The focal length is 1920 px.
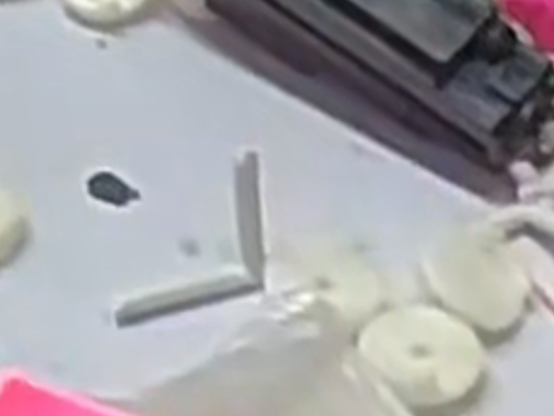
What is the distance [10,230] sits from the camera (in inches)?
15.25

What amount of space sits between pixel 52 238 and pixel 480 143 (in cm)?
9.1

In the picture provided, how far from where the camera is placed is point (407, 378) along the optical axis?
0.36 metres

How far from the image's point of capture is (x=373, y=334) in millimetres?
369

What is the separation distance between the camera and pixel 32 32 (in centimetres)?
44.3

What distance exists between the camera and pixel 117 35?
0.44 meters

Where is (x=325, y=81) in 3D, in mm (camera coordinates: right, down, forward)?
(10, -28, 422)

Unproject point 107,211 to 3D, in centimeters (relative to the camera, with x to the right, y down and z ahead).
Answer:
(-3.5, 0.1, 39.8)

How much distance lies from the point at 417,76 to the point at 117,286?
77 millimetres

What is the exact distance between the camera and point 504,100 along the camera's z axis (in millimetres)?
400

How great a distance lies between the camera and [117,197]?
0.40 metres

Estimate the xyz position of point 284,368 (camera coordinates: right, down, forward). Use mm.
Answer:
(1, 29, 352)

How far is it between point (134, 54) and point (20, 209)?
6.0 cm

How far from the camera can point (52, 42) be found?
17.36 inches

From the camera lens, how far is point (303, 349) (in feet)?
1.17

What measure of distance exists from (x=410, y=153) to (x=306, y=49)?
0.107 feet
